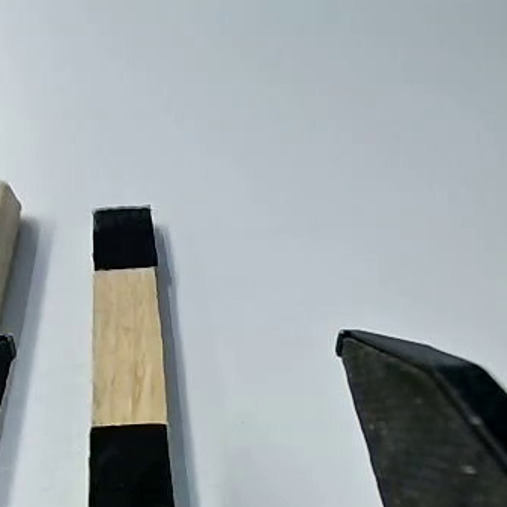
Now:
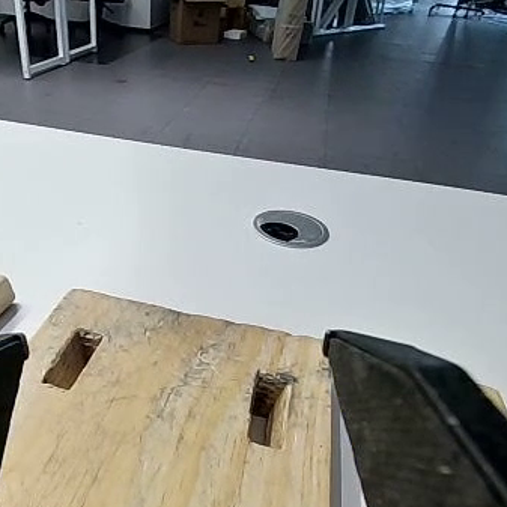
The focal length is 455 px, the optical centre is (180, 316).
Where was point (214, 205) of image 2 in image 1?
out of view
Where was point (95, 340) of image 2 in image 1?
out of view
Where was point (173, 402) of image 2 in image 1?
out of view
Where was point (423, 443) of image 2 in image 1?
on the gripper
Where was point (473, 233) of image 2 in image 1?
[65, 8]
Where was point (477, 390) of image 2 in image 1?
on the gripper
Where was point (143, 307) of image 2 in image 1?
out of view
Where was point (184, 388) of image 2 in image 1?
out of view
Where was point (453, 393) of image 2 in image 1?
on the gripper
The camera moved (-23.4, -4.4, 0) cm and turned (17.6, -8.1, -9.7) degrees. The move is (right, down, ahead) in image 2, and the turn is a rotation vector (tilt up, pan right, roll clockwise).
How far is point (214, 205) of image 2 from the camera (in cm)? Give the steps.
Same point in image 1: out of view, so can't triangulate
Depth by eye ≈ 38.1 cm
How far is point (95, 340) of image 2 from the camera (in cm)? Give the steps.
Same point in image 1: out of view, so can't triangulate
Depth by eye ≈ 21.6 cm
